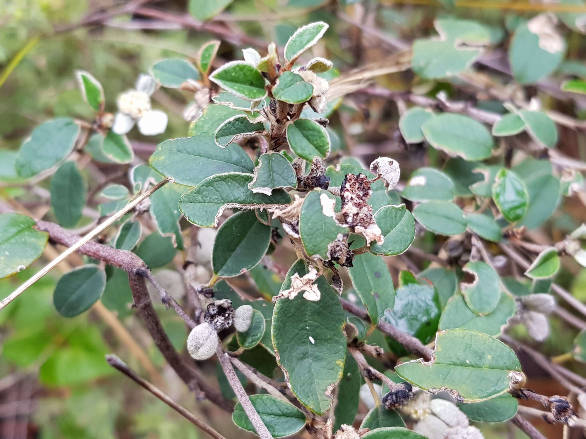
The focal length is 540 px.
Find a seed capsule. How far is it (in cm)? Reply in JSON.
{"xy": [202, 342], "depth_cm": 10.1}
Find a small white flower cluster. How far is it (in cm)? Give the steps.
Position in the image: (139, 110)
Endpoints: (140, 133), (142, 74)
Span in pixels = √((142 - 140)² + (133 - 74)²) = 59 px
Physical span ≈ 1.5 cm
Depth = focal length × physical span / span in pixels = 540 × 1.5 / 59 = 13.7 cm
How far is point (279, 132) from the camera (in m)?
0.101
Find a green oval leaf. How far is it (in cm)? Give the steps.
Position in the image: (310, 342)
Endpoints: (302, 261), (316, 413)
Span in pixels = √((316 - 302)² + (413 - 261)²) = 153 px
Physical span ≈ 2.8 cm
Depth = focal length × physical span / span in pixels = 540 × 2.8 / 153 = 9.9 cm
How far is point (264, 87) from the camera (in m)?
0.095
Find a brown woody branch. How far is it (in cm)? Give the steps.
Position in the image: (139, 303)
Endpoints: (42, 221), (228, 410)
Span in pixels = √((228 - 42)² + (410 - 221)²) = 265 px
Physical span ≈ 5.6 cm
Depth = focal length × physical span / span in pixels = 540 × 5.6 / 265 = 11.4 cm
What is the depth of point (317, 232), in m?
0.087
